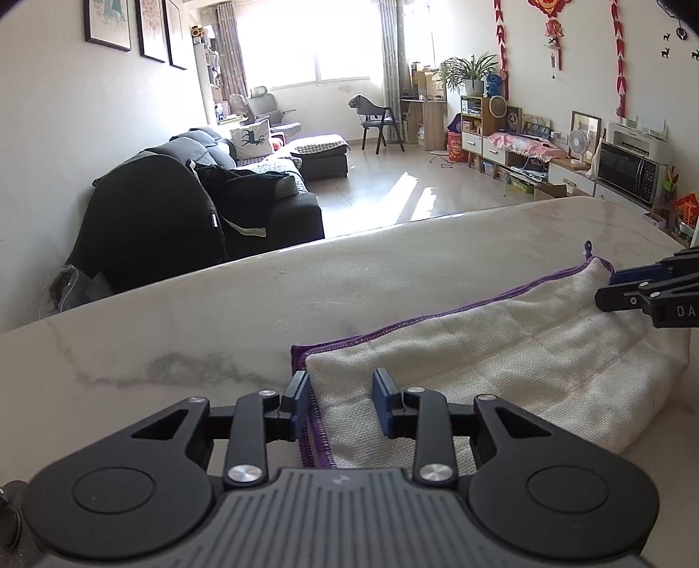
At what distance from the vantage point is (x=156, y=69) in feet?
5.05

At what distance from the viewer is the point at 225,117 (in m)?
3.43

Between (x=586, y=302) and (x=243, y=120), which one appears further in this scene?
(x=243, y=120)

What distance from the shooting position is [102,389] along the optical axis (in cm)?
18.8

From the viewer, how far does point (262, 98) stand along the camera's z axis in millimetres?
3846

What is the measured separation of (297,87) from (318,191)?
236.0 centimetres

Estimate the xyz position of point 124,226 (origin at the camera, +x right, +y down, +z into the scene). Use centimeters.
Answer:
(-62.8, -21.7, 77.6)

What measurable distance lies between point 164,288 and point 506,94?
11.334 ft

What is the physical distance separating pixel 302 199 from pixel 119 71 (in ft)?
4.20

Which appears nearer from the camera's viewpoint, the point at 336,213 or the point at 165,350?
the point at 165,350

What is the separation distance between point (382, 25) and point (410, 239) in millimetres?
4959

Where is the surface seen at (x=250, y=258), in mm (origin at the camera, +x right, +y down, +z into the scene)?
(-91, -42, 318)

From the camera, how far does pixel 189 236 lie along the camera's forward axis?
830 mm

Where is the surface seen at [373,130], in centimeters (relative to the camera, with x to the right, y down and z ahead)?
(46.7, -241.3, 416.1)

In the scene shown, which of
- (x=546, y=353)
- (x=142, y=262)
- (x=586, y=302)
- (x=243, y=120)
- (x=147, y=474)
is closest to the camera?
(x=147, y=474)

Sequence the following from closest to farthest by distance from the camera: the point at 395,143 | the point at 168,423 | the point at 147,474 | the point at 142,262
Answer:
the point at 147,474
the point at 168,423
the point at 142,262
the point at 395,143

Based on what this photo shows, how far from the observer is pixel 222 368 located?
0.20 m

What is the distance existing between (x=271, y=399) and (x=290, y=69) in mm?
5018

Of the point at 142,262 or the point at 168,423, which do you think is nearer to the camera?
the point at 168,423

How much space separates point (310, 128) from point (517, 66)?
3.00m

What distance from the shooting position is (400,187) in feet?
8.96

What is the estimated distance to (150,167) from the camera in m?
0.77

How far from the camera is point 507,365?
167 mm
